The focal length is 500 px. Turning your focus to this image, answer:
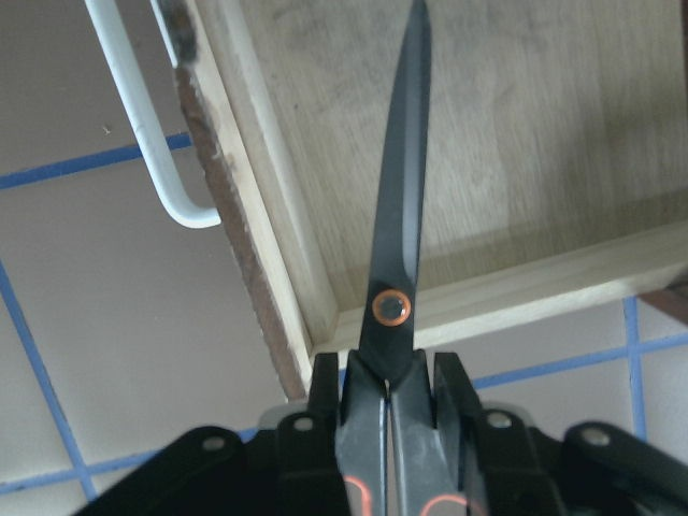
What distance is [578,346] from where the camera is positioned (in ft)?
1.347

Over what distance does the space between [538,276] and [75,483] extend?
1.365ft

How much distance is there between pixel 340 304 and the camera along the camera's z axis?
273mm

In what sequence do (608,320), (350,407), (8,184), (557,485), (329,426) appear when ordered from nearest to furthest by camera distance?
(557,485) → (329,426) → (350,407) → (8,184) → (608,320)

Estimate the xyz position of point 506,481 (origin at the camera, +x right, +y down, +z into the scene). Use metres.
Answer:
(0.025, 0.036, 0.081)

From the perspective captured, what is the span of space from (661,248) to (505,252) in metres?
0.071

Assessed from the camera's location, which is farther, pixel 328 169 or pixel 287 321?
pixel 328 169

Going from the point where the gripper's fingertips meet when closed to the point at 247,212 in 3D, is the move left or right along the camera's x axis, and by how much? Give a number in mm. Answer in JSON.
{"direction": "left", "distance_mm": 54}

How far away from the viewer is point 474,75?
237mm

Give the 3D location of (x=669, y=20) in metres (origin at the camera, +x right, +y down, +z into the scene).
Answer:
(0.144, -0.107, 0.228)

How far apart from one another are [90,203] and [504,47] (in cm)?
30.1

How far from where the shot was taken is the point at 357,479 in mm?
147

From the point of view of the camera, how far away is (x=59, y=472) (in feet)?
1.389

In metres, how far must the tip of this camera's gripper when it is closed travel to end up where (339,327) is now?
0.099

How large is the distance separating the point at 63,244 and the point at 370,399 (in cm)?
32.2

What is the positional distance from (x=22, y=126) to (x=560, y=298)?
0.368m

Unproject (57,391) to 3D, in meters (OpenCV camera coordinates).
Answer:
(-0.238, 0.110, 0.405)

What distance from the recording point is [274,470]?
0.295ft

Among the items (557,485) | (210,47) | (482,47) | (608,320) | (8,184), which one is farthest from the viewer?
(608,320)

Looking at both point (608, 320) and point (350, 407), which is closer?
point (350, 407)

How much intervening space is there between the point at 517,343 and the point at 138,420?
31.7 cm

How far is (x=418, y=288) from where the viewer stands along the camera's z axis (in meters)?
0.266

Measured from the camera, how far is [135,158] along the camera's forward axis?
0.362m

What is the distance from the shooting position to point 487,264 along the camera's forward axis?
26.0 centimetres

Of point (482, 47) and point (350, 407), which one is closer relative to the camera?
point (350, 407)

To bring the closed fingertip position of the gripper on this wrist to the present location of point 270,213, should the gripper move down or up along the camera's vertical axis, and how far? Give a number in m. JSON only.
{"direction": "up", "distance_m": 0.057}

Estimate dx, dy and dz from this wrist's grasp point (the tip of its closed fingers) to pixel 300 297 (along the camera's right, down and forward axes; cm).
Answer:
(-3.6, -2.0, 7.6)
